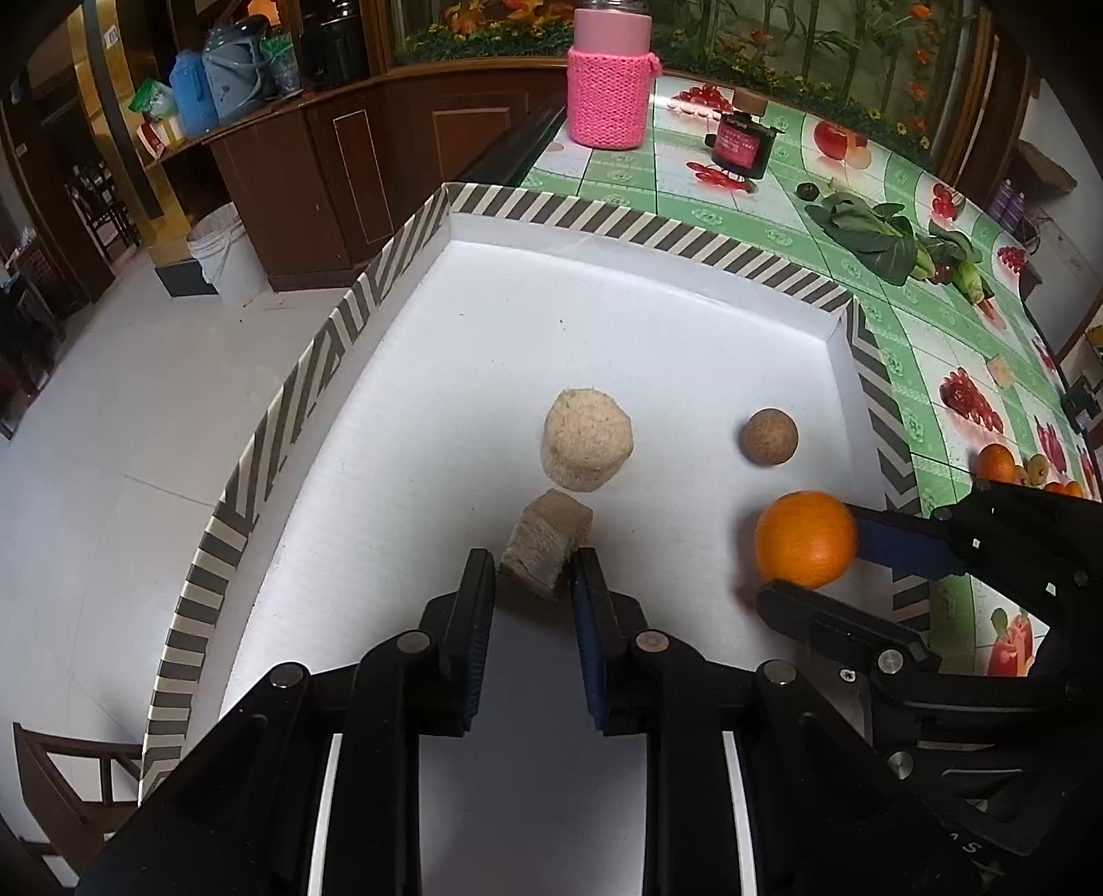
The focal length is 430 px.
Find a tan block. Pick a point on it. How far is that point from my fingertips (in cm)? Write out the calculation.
Where the fingertips would meet: at (530, 562), depth ≈ 13.1 cm
Tan block: at (549, 542), depth ≈ 10.8 cm
Forward = object depth − fingertip depth = 10.8 − 13.1 = -2.3 cm
Right of the fingertips ≈ 0.5 cm
Down from the fingertips ≈ -1.2 cm
Straight-line distance = √(forward² + right² + down²) = √((-2.3)² + 0.5² + (-1.2)²) = 2.6 cm
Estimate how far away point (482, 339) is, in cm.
17.4
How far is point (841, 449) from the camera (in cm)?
15.6
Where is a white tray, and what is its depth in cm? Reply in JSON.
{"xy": [745, 256], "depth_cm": 17.4}
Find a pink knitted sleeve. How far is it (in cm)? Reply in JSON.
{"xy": [607, 90], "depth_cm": 26.3}
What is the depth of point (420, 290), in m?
0.188
